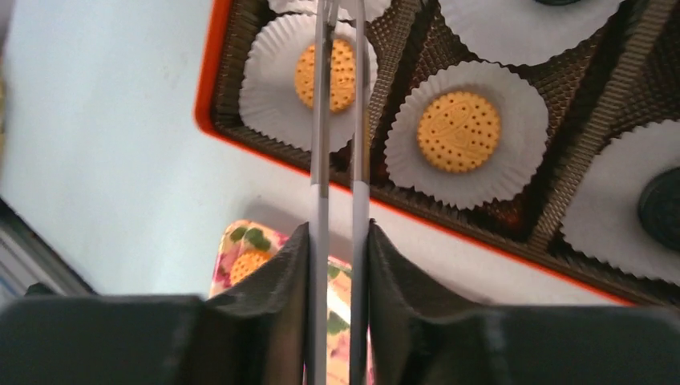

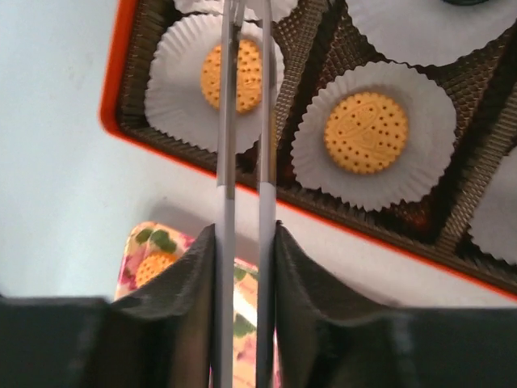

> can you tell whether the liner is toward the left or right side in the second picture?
right
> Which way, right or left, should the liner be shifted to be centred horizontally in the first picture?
left
